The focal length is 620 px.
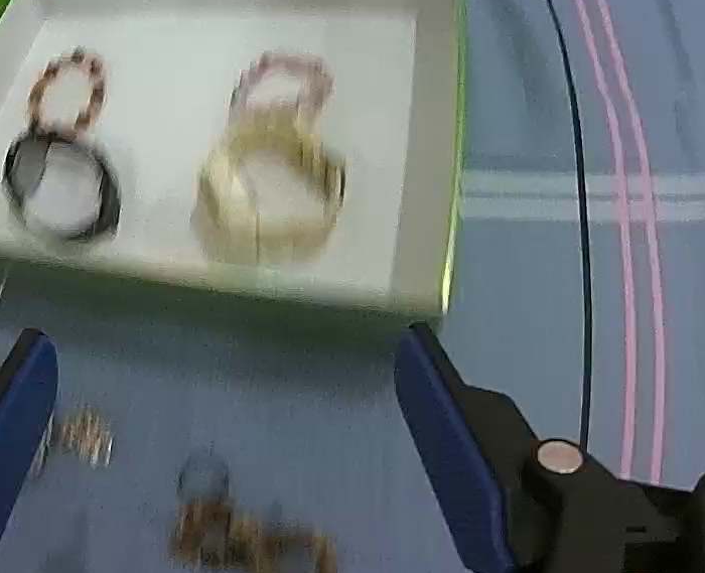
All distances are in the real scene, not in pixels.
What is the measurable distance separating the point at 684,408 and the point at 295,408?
0.171m

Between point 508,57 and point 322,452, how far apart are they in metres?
0.218

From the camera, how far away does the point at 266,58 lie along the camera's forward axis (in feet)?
1.038

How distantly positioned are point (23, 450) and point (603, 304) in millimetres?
240

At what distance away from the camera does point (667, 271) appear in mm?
264

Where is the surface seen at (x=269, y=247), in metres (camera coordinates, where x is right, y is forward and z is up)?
(-0.035, 0.261, 0.017)

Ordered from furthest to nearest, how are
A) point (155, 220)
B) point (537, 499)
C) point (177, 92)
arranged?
point (177, 92), point (155, 220), point (537, 499)

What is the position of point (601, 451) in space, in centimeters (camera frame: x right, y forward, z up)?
(10.7, 24.2, -7.2)

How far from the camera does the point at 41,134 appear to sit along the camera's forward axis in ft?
0.948

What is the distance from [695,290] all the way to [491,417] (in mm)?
218

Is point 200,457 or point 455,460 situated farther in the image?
point 200,457

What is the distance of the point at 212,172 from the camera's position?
0.827 ft

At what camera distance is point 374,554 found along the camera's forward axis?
236 mm

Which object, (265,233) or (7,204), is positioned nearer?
(265,233)

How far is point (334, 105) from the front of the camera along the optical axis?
1.007ft

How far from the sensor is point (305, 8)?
1.081 feet

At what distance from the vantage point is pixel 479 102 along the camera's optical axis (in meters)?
0.302

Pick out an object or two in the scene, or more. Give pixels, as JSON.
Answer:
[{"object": "brown beaded bracelet", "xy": [72, 94]}, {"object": "pink beaded bracelet", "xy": [286, 87]}, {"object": "black bangle", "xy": [64, 187]}]
